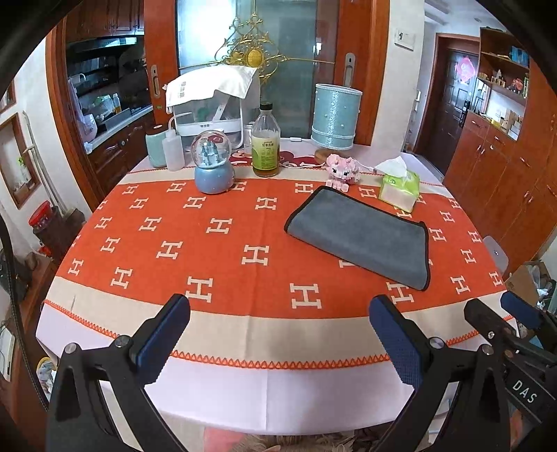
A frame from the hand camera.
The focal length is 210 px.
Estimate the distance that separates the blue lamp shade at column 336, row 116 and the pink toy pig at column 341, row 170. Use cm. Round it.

16 centimetres

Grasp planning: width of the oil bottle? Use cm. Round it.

7 centimetres

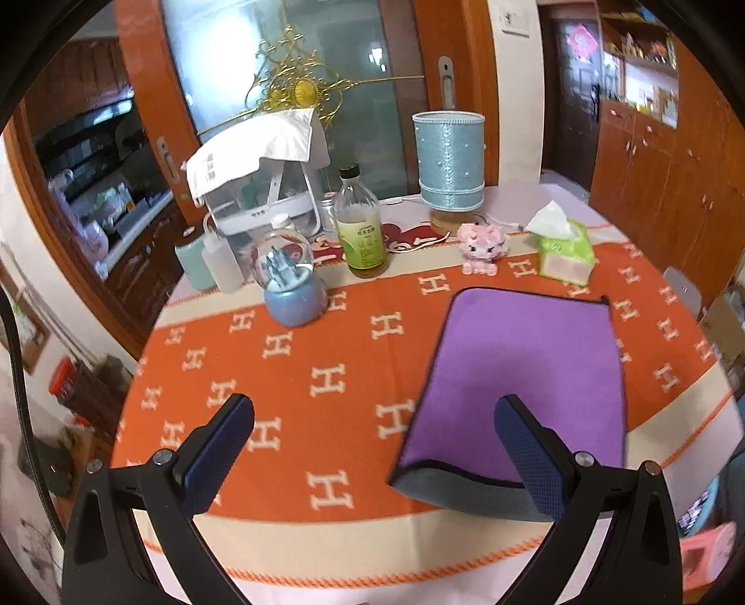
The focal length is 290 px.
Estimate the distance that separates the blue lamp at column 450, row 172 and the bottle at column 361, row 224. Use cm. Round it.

20 centimetres

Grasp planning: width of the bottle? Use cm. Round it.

7 centimetres

